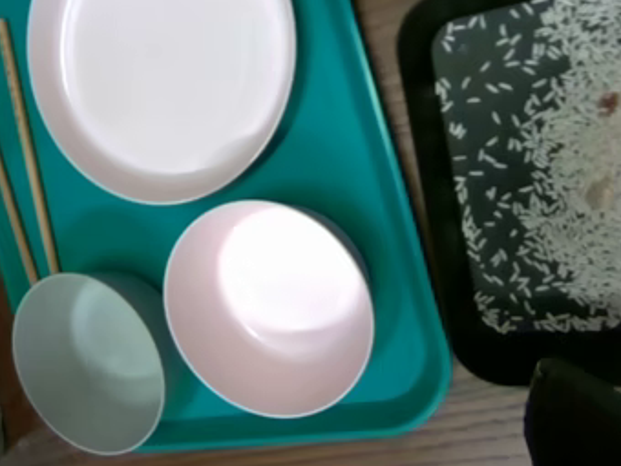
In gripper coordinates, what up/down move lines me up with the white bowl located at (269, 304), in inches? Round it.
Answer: down by 6 in
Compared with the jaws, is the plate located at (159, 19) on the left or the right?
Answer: left
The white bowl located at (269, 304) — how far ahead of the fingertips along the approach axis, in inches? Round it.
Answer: 9 in
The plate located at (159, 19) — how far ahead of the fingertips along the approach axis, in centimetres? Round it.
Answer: 30 cm
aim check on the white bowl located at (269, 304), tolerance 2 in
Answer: no
